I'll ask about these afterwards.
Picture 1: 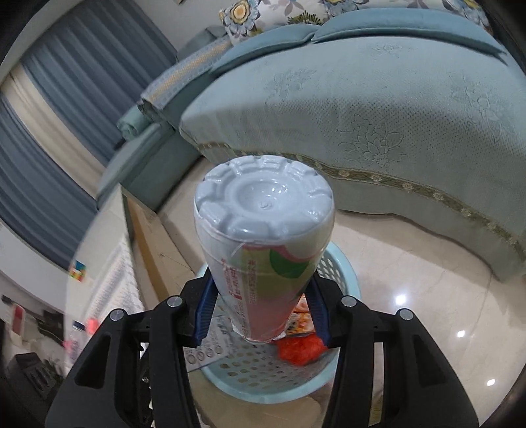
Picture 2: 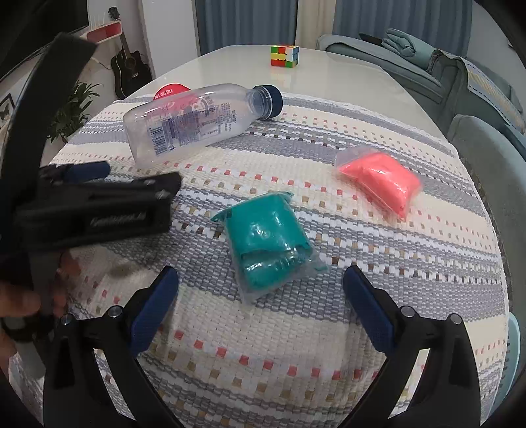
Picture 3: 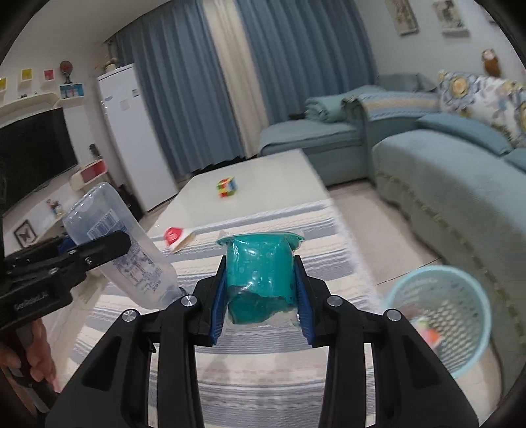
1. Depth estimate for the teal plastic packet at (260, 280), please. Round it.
around 0.09 m
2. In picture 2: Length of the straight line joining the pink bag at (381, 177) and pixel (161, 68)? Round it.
around 2.01 m
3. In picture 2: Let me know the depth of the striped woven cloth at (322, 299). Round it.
around 0.10 m
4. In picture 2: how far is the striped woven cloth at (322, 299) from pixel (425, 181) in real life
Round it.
around 0.17 m
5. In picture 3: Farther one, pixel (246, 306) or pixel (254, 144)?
pixel (254, 144)
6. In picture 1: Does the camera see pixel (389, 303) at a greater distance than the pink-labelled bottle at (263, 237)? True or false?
true
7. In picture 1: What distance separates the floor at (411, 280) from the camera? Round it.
around 0.41 m
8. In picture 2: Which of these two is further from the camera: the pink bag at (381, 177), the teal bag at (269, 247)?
the pink bag
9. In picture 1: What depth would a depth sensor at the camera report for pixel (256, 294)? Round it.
around 0.08 m
